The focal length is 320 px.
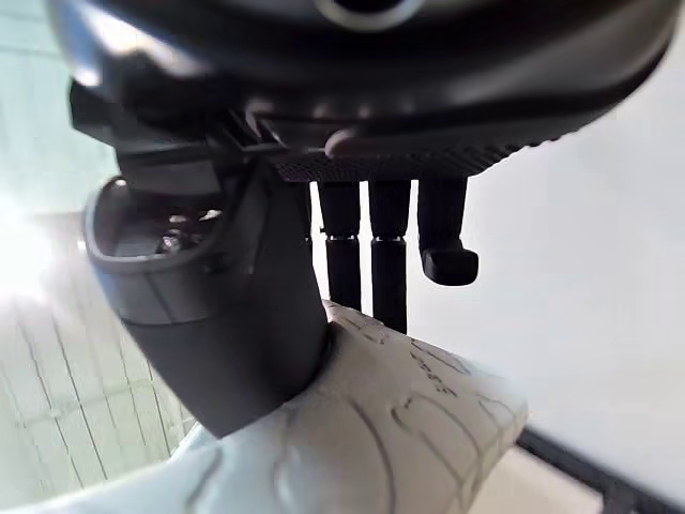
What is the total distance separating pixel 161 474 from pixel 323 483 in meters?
0.030

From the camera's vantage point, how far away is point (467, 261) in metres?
0.130

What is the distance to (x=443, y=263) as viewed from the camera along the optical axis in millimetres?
131

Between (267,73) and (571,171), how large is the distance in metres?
0.341

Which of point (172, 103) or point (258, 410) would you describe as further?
point (258, 410)

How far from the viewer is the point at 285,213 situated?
0.065 m

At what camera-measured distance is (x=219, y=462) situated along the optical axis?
61 millimetres

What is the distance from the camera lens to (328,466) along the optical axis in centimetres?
6.3

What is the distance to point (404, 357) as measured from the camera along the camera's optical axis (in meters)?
0.092

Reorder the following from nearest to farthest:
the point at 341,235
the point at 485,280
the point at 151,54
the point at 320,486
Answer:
1. the point at 151,54
2. the point at 320,486
3. the point at 341,235
4. the point at 485,280

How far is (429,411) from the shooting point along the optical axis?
78mm

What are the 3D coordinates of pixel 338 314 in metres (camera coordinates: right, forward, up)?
(-0.004, 0.103, -0.017)

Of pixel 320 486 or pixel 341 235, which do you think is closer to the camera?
pixel 320 486

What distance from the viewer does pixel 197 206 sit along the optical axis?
0.178 ft

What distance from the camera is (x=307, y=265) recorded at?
0.081 meters

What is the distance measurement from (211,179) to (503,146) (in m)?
0.056

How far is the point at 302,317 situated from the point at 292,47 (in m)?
0.052

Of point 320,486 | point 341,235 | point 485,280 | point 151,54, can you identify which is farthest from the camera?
point 485,280

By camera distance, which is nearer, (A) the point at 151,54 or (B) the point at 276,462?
(A) the point at 151,54

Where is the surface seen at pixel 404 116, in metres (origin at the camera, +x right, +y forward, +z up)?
(0.009, 0.052, 0.024)

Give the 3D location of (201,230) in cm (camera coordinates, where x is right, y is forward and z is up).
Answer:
(-2.4, 5.1, 0.5)

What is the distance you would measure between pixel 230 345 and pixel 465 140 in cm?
6.0
